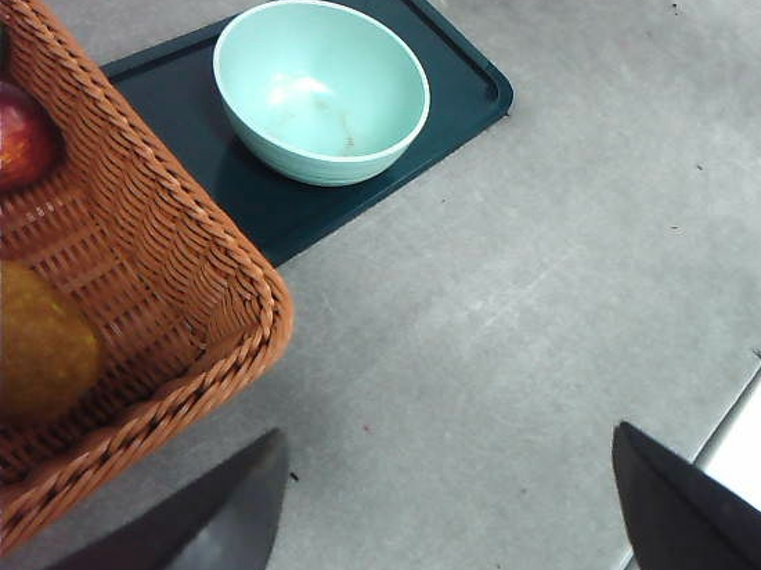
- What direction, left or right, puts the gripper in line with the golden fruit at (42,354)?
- Left
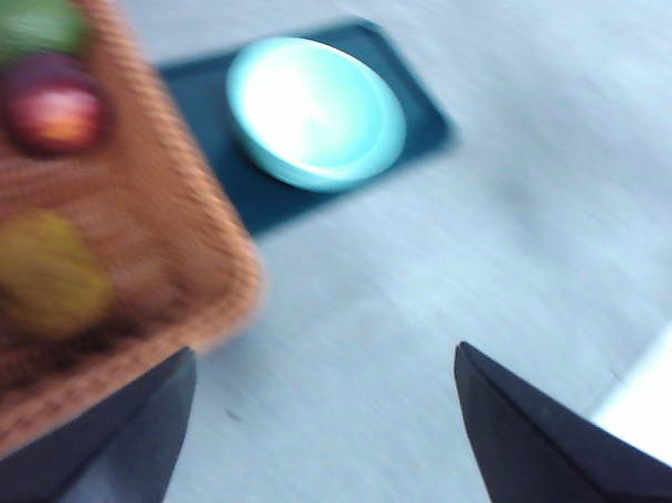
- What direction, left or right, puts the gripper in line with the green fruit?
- Left
